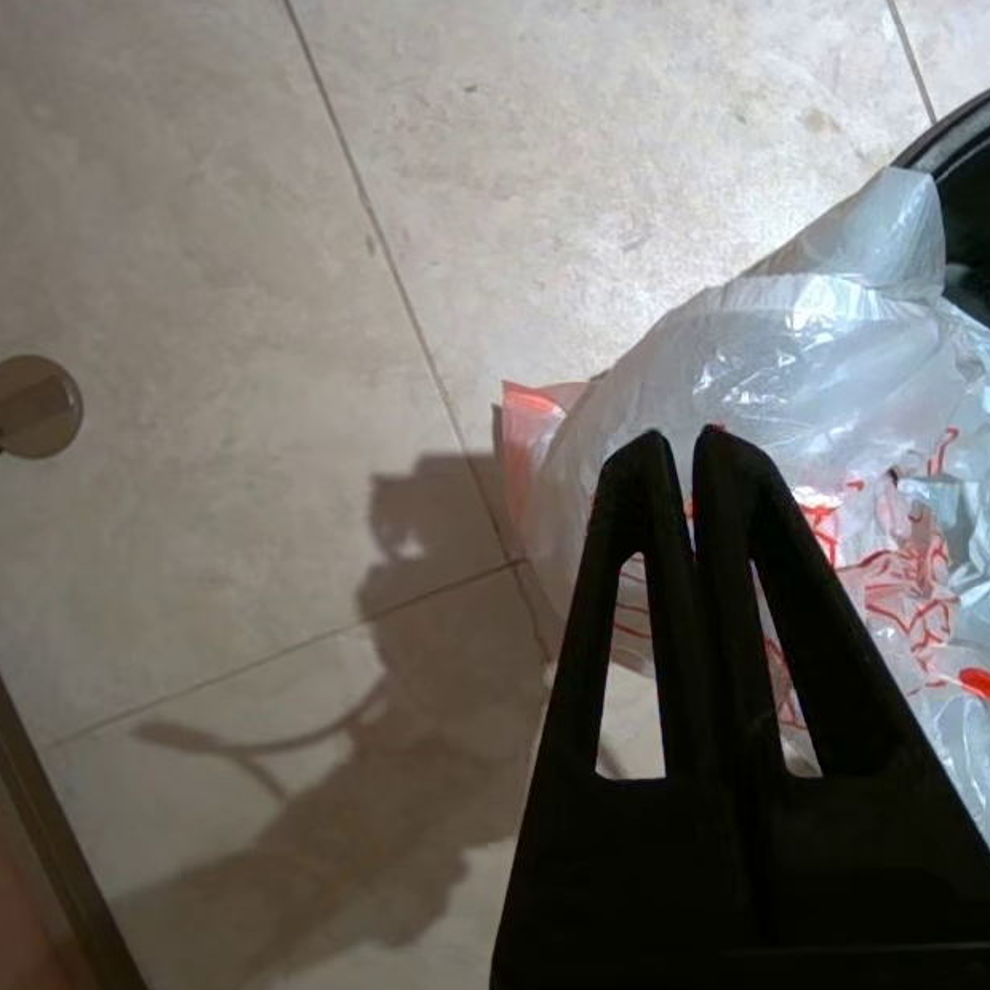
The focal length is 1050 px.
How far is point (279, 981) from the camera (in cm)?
62.5
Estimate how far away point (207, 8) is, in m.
0.555
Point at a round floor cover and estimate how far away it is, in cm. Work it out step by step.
Position in the image: (29, 405)
Endpoints: (31, 355), (31, 459)
Size in pixels = 459 − 355 = 104 px
Physical size ≈ 5.8 cm
Distance = focal length × physical size / size in pixels = 1050 × 5.8 / 104 = 58.6 cm
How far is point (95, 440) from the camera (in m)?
0.588
